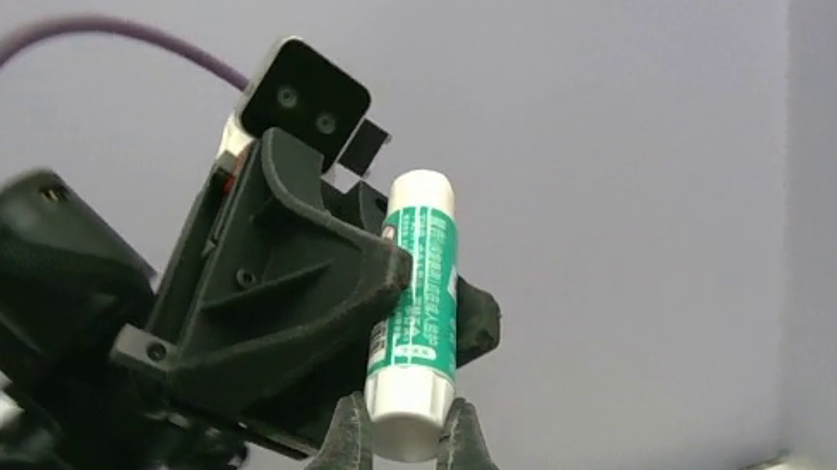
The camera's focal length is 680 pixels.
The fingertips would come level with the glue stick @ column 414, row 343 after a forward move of 1.0 centimeters.
